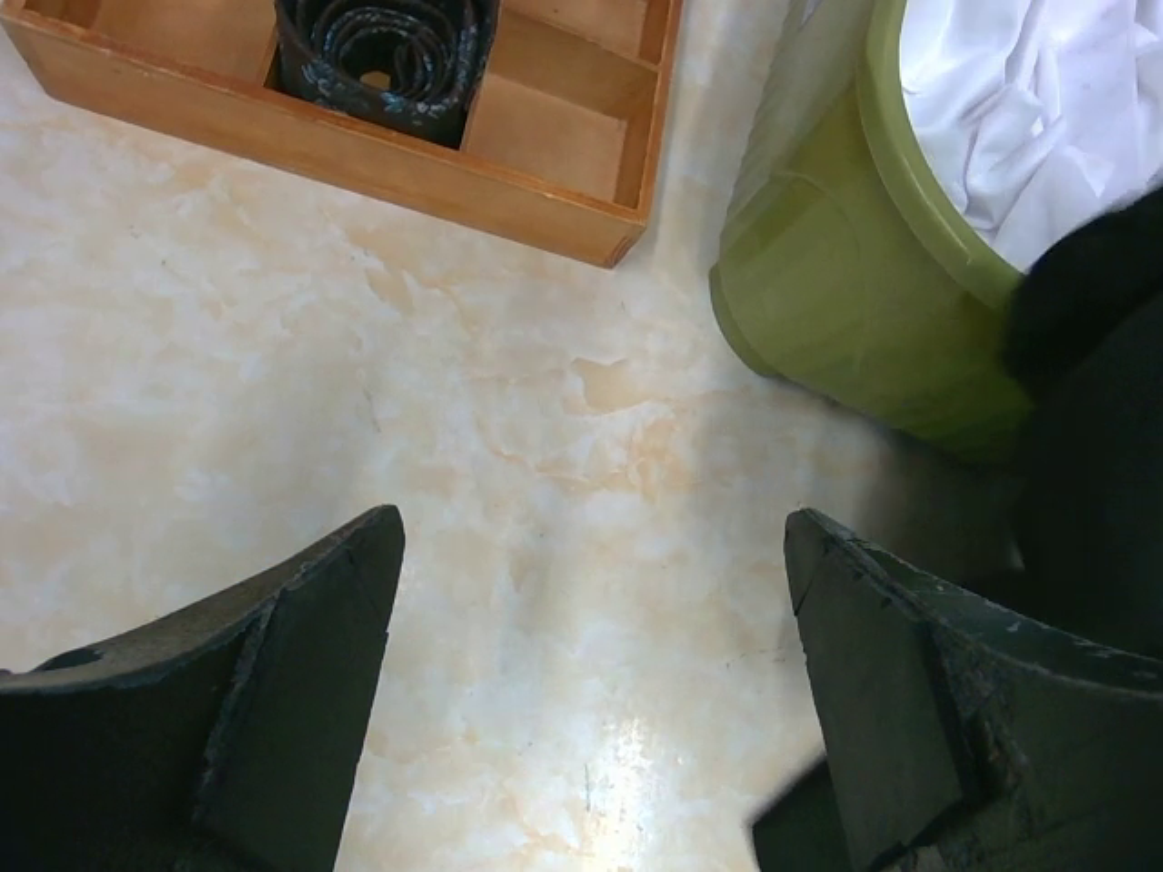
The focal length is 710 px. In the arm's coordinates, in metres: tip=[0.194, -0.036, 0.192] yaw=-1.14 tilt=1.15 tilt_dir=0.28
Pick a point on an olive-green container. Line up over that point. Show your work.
Olive-green container: pixel (858, 291)
Where the gripper would land: (471, 578)
Gap right in the picture ≈ 0.130 m
Gap up in the picture ≈ 0.105 m
Picture right, in the arm's axes = (cos(yaw), sin(yaw)) = (cos(-1.14), sin(-1.14)) = (0.418, -0.909)
Picture up, in the arm's axes = (-sin(yaw), cos(yaw)) = (0.909, 0.418)
Move = gap right × picture right + gap up × picture up = 0.130 × (0.418, -0.909) + 0.105 × (0.909, 0.418) = (0.150, -0.074) m
Goal = tip + move = (0.194, -0.036) + (0.150, -0.074) = (0.344, -0.110) m
Distance to move = √(0.150² + (-0.074)²) = 0.167 m
Lined up before moving (within 0.02 m)? 0.167 ≥ 0.02, so no
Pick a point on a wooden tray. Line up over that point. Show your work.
Wooden tray: pixel (555, 164)
Where the gripper would land: (471, 578)
Gap right in the picture ≈ 0.033 m
Gap up in the picture ≈ 0.213 m
Picture right, in the arm's axes = (cos(yaw), sin(yaw)) = (cos(-1.14), sin(-1.14)) = (0.418, -0.909)
Picture up, in the arm's axes = (-sin(yaw), cos(yaw)) = (0.909, 0.418)
Move = gap right × picture right + gap up × picture up = 0.033 × (0.418, -0.909) + 0.213 × (0.909, 0.418) = (0.207, 0.059) m
Goal = tip + move = (0.194, -0.036) + (0.207, 0.059) = (0.401, 0.023) m
Distance to move = √(0.207² + 0.059²) = 0.215 m
Lined up before moving (within 0.02 m)? 0.215 ≥ 0.02, so no
